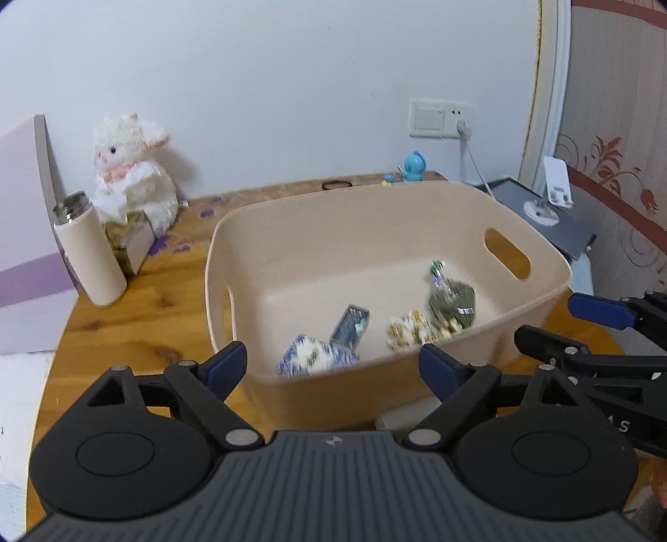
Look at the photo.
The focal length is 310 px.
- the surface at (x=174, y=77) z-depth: 44 cm
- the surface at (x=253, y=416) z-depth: 25 cm
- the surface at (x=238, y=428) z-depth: 6 cm
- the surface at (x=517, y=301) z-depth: 30 cm
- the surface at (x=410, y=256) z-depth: 40 cm
